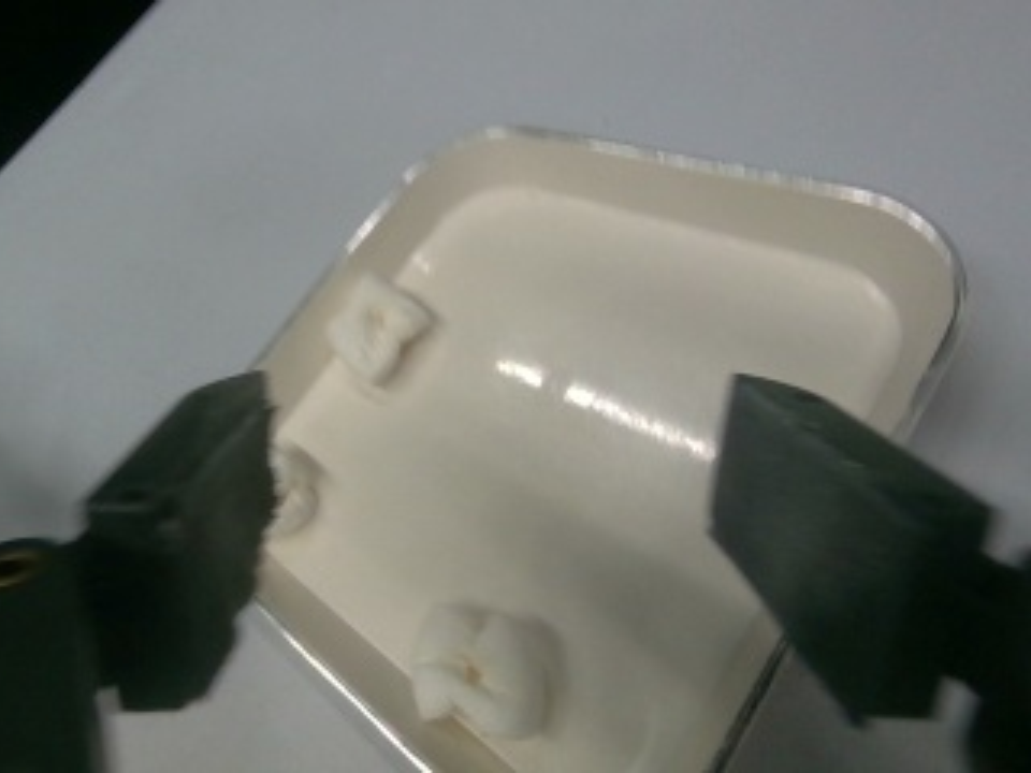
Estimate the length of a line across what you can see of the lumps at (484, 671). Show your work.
Physical span: about 2.6 cm
Edges: (414, 671), (542, 671)
Span in pixels = 542 - 414 = 128 px
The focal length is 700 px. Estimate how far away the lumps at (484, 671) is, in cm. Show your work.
Depth = focal length * physical span / span in pixels = 700 * 2.6 / 128 = 14.2 cm
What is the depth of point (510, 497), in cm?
17.0
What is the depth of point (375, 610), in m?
0.170
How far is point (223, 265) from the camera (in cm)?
27.0
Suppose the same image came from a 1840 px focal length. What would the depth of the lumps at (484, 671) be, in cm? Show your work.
Depth = focal length * physical span / span in pixels = 1840 * 2.6 / 128 = 37.4 cm
